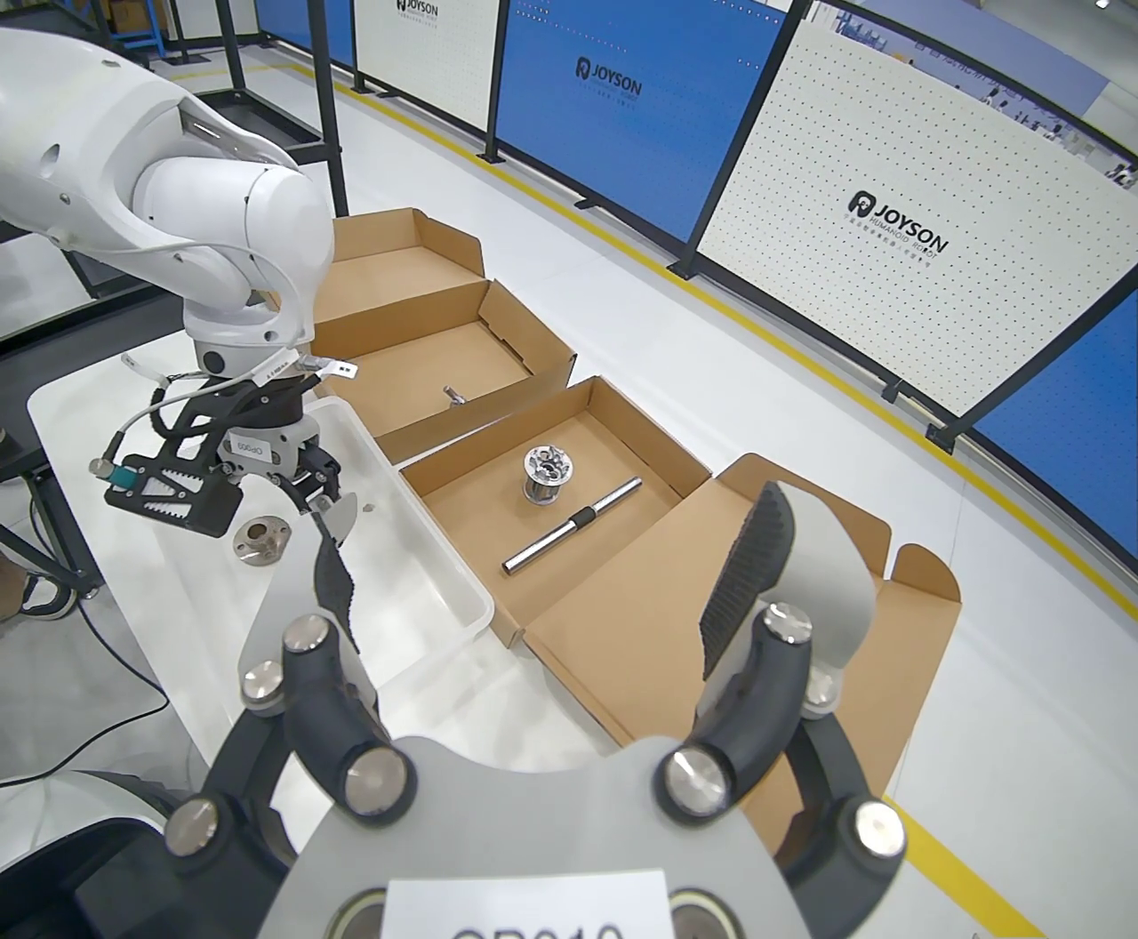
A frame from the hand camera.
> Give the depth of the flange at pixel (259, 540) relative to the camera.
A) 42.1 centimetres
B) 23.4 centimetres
A
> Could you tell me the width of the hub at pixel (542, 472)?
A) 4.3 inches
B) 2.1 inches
B
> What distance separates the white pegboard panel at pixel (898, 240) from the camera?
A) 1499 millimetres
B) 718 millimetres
A
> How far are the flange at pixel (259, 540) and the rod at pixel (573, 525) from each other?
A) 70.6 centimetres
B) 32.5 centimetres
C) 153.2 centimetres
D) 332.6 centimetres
B
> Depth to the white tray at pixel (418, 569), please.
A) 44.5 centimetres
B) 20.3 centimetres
A
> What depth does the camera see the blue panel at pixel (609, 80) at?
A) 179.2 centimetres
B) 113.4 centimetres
A
